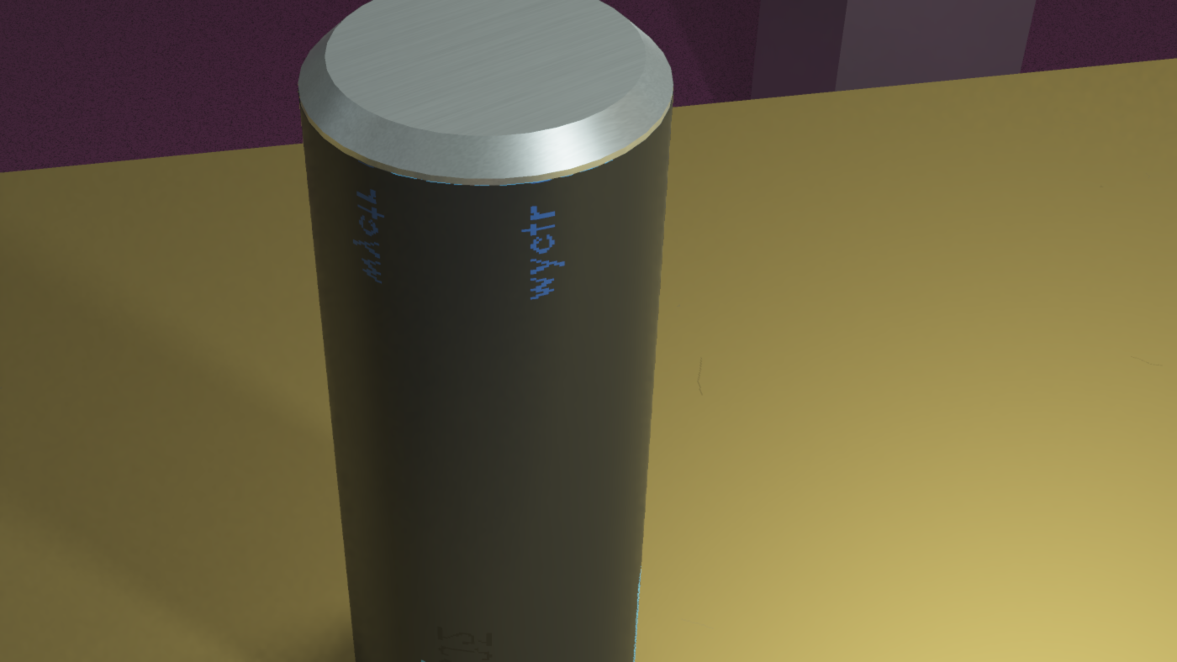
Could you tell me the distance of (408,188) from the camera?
0.211 m

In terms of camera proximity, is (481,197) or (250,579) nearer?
(481,197)

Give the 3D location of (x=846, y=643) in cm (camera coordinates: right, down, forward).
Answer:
(5.1, 6.2, 31.8)

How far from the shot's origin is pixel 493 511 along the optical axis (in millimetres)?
247

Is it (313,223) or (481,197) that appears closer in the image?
(481,197)

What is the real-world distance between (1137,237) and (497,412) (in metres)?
0.254

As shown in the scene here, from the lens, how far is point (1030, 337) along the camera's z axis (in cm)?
39.4

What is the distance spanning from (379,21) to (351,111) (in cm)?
2.4

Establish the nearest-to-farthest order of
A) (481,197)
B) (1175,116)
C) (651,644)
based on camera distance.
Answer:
(481,197) → (651,644) → (1175,116)

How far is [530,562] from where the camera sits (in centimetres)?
25.5

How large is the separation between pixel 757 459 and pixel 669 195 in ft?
0.344

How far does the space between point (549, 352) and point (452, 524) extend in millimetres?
37

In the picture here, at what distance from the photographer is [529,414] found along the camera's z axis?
0.235 metres

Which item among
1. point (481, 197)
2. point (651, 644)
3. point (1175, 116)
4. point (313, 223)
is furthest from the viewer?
point (1175, 116)

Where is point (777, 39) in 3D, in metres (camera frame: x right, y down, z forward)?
(0.217, -0.335, 1.850)

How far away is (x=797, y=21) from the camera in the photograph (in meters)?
1.776

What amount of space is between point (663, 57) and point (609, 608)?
9.7 cm

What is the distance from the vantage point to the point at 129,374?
1.229ft

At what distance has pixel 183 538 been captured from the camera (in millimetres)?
335

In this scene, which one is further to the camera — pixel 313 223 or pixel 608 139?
pixel 313 223

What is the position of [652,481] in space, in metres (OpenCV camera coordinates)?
(0.014, 0.033, 0.351)

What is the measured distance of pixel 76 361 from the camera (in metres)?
0.378

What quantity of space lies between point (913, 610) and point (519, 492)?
11.5 centimetres
